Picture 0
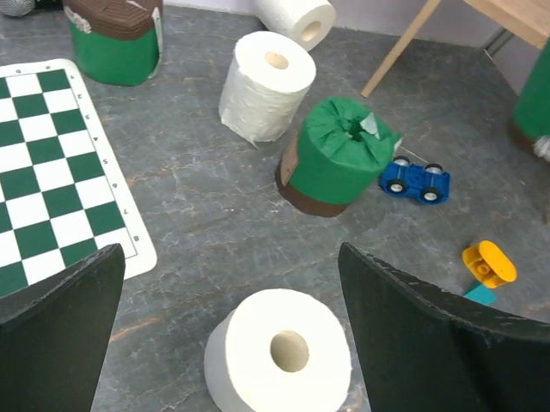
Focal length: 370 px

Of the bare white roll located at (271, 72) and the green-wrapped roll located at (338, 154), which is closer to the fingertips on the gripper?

The green-wrapped roll.

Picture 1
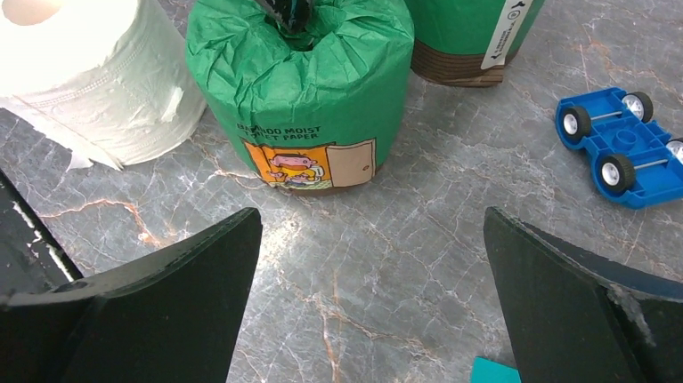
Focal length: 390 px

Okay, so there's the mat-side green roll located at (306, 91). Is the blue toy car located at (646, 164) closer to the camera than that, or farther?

Farther.

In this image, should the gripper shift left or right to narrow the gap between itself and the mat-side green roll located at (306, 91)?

Left.

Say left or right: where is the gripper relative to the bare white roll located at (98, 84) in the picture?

Right.

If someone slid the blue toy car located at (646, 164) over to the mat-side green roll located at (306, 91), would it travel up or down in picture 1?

Up.

